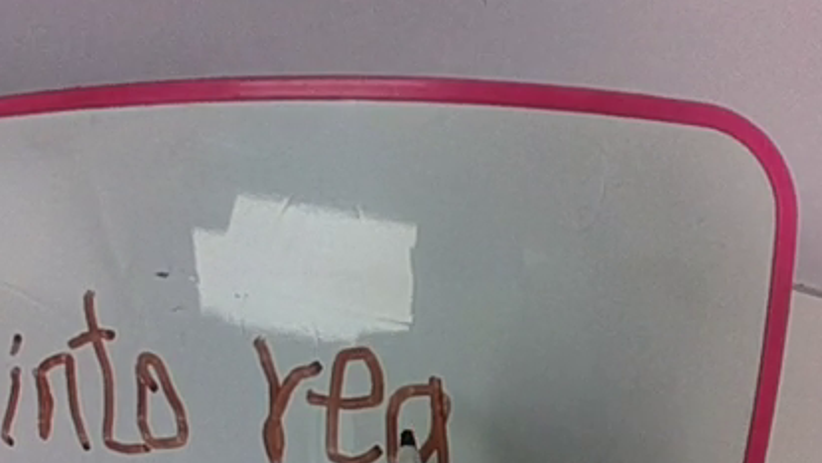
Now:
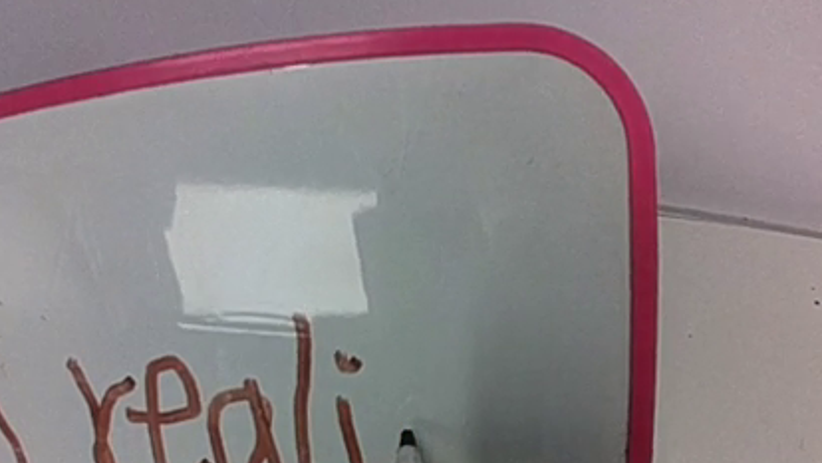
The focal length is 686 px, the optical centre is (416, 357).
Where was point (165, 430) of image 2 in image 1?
[343, 414]
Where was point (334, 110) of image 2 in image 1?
[544, 148]
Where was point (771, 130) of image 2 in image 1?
out of view
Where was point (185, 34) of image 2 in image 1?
[288, 44]
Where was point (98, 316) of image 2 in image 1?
[293, 301]
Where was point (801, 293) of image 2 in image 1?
out of view
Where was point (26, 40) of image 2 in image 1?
[125, 27]
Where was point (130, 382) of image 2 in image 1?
[315, 366]
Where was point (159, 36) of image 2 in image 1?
[261, 42]
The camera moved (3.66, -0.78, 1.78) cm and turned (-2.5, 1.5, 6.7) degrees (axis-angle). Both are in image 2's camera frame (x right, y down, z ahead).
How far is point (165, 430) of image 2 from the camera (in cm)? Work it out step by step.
Match in image 1: (343, 414)
Lens distortion: too large to triangulate
Estimated depth ≈ 15.0 cm
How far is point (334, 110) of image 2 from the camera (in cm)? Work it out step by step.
Match in image 1: (544, 148)
Lens distortion: too large to triangulate
Estimated depth ≈ 13.4 cm
